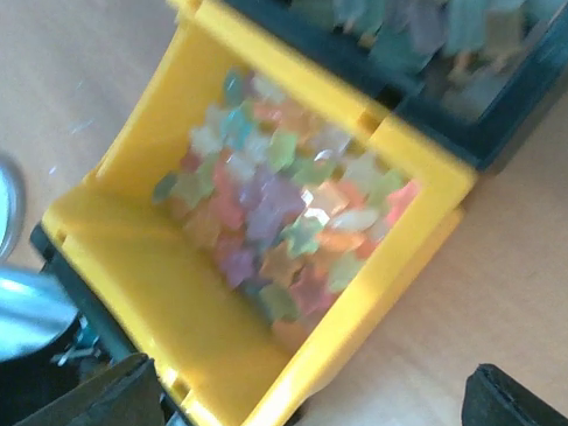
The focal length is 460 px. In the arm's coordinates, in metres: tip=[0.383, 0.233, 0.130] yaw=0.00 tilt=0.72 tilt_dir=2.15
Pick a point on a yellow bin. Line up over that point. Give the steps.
Yellow bin: at (238, 386)
Where the gripper would land: (433, 334)
Gap right in the picture ≈ -0.060 m
Gap up in the picture ≈ -0.017 m
Picture right, in the arm's axes = (cos(yaw), sin(yaw)) = (cos(0.00), sin(0.00)) = (1.000, 0.000)
Picture up, in the arm's axes = (-sin(yaw), cos(yaw)) = (0.000, 1.000)
Move = gap right × picture right + gap up × picture up = -0.060 × (1.000, 0.000) + (-0.017) × (0.000, 1.000) = (-0.060, -0.017) m
Goal = tip + move = (0.383, 0.233) + (-0.060, -0.017) = (0.323, 0.216) m
Distance to move = √((-0.060)² + (-0.017)²) = 0.062 m
Lined up to begin with (within 0.02 m)? 0.062 ≥ 0.02, so no
